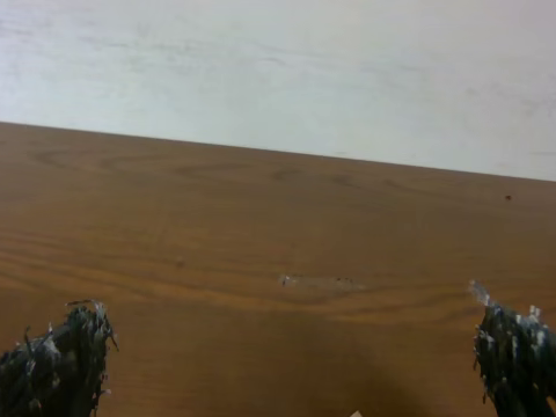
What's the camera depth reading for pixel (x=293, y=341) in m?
About 0.298 m from the camera.
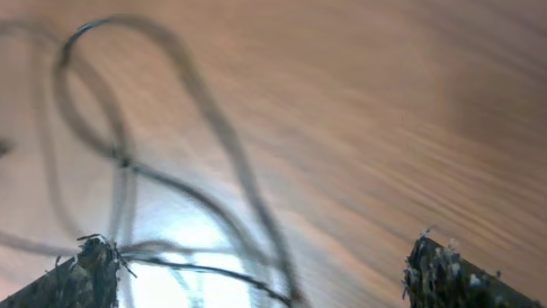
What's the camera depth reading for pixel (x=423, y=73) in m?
About 0.277 m from the camera.
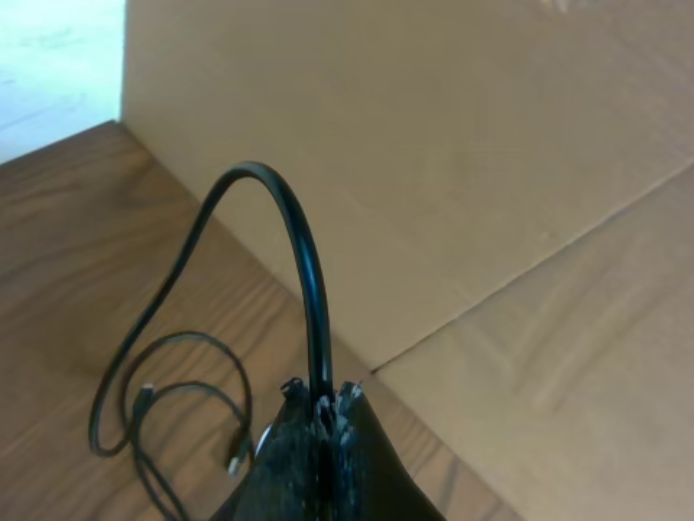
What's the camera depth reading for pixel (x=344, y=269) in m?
About 0.444 m from the camera.
